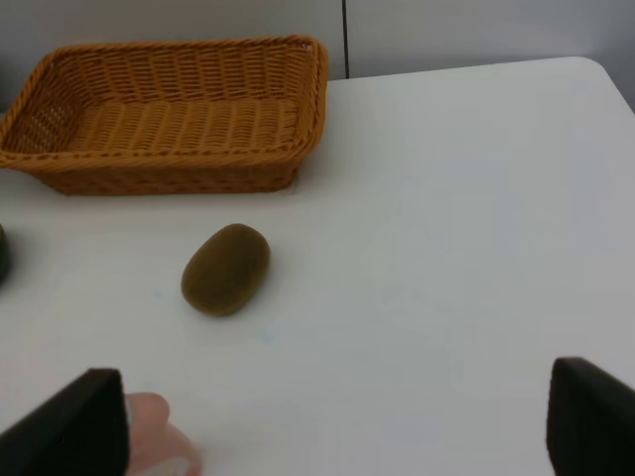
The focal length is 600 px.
The forward offset of the pink bottle from the gripper's fingertips along the gripper's axis is 17.9 cm.
To center the pink bottle on the tool axis, the gripper moves 8.8 cm to the left and 16.6 cm down.
For alignment with the kiwi, the direction of travel is left.
